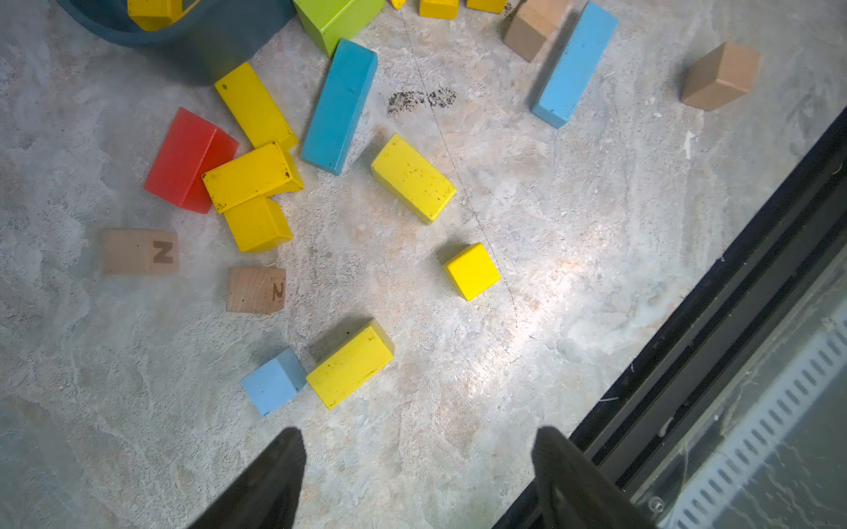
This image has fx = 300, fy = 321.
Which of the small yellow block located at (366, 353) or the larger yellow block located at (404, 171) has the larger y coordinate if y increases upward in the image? the larger yellow block
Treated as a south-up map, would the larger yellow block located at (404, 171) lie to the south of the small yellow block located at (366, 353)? yes
